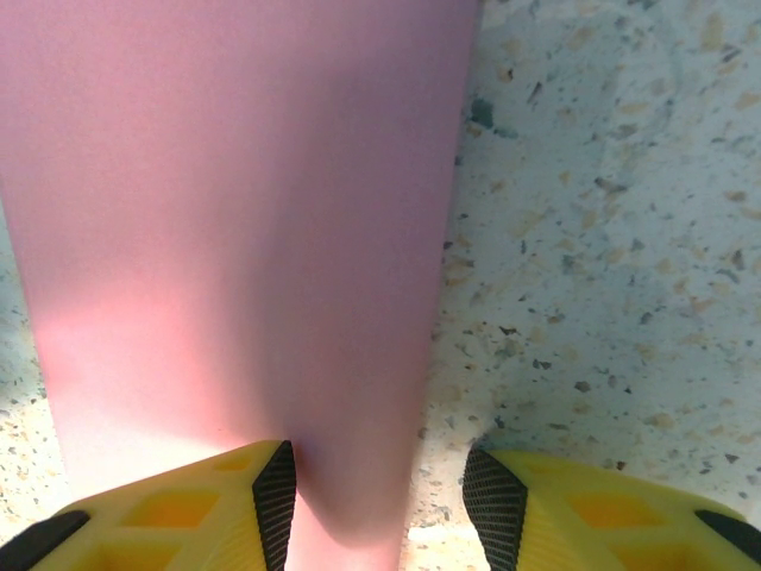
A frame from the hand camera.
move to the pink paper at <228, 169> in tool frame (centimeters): 3 to the left, 6 up, 1 forward
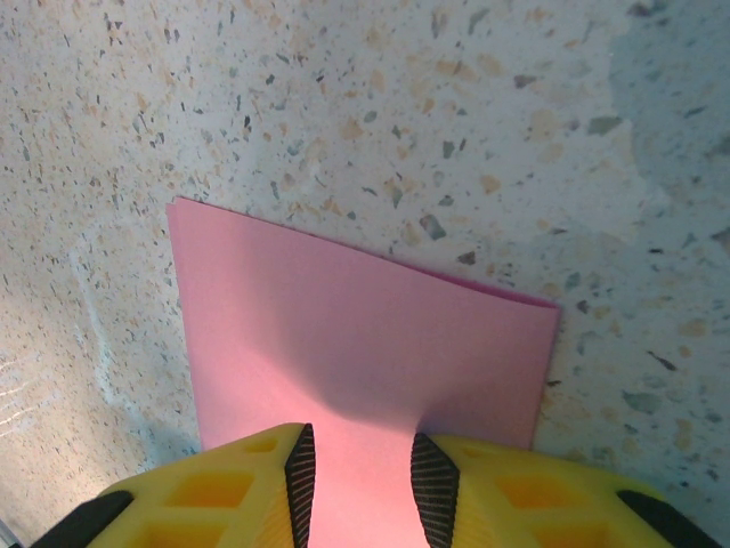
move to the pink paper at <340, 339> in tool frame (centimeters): 1 to the left, 2 up, 1 forward
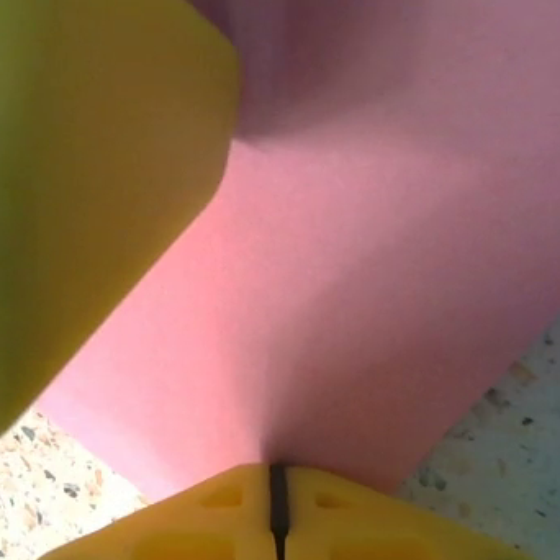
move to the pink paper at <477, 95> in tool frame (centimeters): 2 to the right, 6 up, 0 back
